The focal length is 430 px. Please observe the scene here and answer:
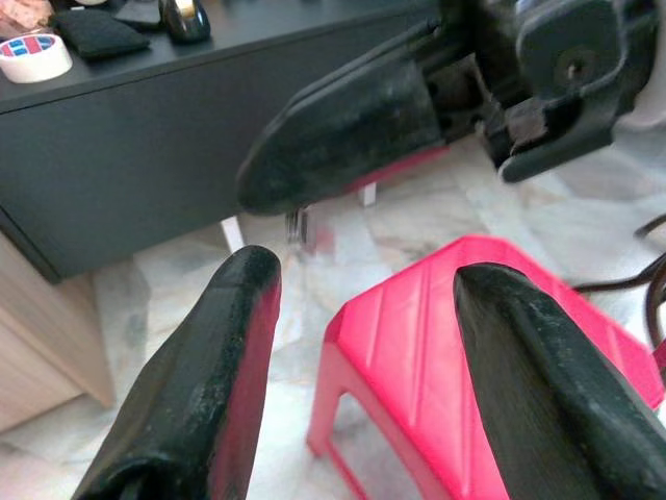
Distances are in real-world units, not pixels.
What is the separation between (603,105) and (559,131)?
1.1cm

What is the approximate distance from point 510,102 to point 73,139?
2.407ft

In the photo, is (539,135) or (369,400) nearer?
(539,135)

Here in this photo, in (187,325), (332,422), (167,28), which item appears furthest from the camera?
(167,28)

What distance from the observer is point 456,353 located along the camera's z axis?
437 millimetres

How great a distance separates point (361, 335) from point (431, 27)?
384 millimetres

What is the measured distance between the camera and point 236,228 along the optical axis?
3.470 ft

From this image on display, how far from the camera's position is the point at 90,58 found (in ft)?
2.193

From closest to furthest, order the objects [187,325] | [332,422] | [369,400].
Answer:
[187,325]
[369,400]
[332,422]

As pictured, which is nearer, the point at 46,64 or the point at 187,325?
the point at 187,325

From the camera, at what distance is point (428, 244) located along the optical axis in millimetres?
1133

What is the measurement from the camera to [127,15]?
0.736 meters

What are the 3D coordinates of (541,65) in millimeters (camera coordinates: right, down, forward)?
(44, -40, 92)

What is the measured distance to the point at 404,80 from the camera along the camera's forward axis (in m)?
0.109

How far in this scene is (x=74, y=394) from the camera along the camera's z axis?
767mm

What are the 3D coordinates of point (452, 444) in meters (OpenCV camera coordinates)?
(0.101, 0.176, 0.377)

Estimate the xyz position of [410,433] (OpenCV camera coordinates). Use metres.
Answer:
(0.067, 0.173, 0.392)

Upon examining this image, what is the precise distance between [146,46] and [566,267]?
104.2 centimetres

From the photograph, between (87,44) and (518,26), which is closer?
(518,26)

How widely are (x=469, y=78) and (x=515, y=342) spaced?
0.234 ft

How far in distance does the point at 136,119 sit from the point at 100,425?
0.605m

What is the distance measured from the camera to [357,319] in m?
0.476

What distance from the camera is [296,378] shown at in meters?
0.892
